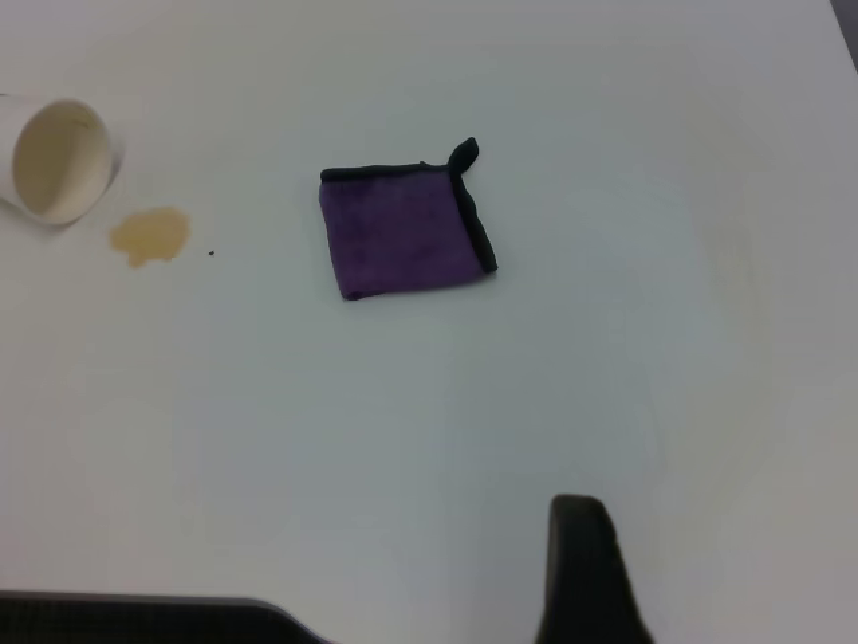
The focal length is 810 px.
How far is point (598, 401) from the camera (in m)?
0.53
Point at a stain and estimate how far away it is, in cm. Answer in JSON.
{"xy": [156, 234], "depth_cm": 59.5}
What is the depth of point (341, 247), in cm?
58.4
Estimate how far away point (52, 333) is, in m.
0.55
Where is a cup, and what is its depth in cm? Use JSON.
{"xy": [55, 141], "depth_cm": 58.5}
